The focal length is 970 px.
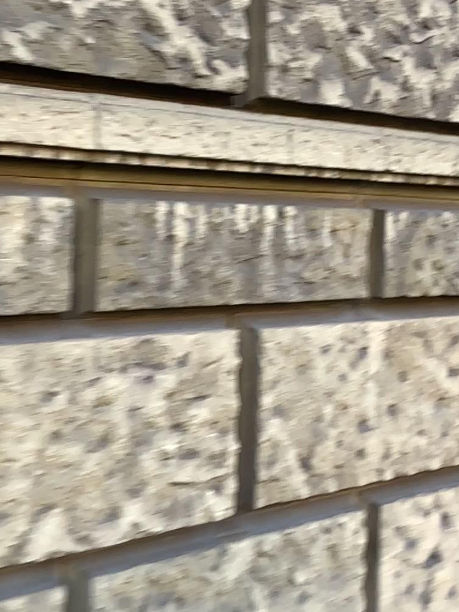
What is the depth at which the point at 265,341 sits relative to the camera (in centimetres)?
241

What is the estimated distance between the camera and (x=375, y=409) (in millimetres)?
2679

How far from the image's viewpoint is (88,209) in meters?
2.10

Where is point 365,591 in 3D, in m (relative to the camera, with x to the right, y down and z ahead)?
(0.38, 0.78, 2.72)

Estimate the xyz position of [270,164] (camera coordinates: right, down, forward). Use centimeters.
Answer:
(10, -36, 241)

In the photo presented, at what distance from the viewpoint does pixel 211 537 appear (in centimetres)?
238

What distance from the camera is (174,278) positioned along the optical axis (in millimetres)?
2245

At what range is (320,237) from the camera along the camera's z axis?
2.53 m

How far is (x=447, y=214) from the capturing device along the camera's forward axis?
284 centimetres

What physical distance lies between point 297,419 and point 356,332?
0.96 feet

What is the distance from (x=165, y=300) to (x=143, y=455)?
35cm

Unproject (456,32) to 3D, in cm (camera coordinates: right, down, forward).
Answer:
(67, -81, 276)

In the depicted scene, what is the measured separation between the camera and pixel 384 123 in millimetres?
2597

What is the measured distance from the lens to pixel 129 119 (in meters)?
2.10
